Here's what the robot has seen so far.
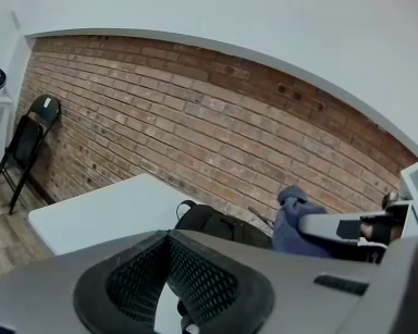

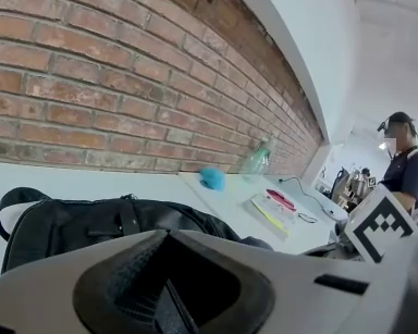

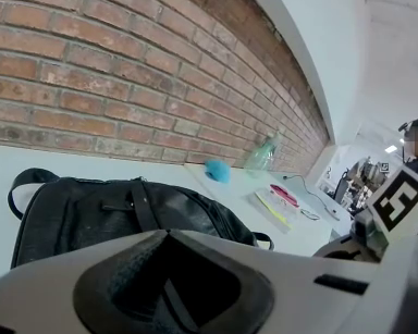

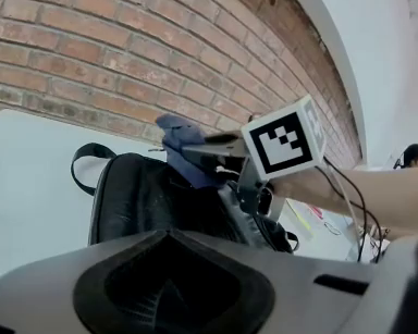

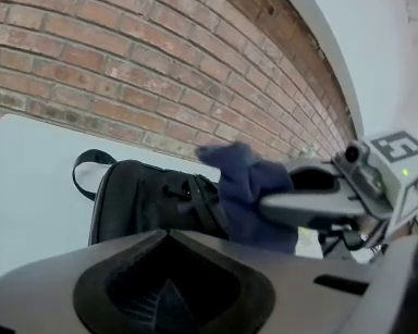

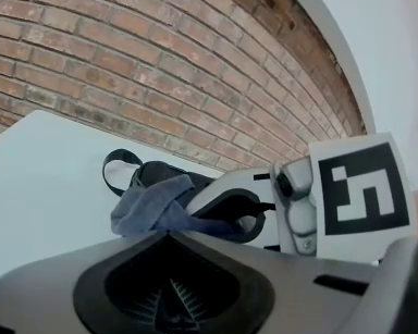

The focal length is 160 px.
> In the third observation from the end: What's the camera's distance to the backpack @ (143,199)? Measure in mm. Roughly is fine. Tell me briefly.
Somewhere near 180 millimetres.
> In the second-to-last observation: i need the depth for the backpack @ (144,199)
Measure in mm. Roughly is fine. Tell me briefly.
Depth: 196 millimetres.
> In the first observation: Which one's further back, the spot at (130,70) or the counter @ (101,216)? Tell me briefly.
That would be the spot at (130,70).
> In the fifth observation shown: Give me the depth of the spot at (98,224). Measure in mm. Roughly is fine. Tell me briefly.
134 millimetres from the camera.
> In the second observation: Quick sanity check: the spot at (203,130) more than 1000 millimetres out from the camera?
no
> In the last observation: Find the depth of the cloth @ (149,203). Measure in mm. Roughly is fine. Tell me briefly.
About 146 millimetres from the camera.
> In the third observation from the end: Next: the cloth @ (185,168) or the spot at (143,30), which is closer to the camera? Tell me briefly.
That's the cloth @ (185,168).
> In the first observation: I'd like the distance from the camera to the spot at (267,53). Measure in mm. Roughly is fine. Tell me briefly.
Its depth is about 549 millimetres.
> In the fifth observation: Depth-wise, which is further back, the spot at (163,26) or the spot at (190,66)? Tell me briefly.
The spot at (190,66) is further.
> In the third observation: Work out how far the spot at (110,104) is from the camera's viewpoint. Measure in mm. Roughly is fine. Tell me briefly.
About 370 millimetres.
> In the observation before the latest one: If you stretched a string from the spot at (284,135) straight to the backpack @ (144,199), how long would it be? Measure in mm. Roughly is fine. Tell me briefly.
Somewhere around 825 millimetres.
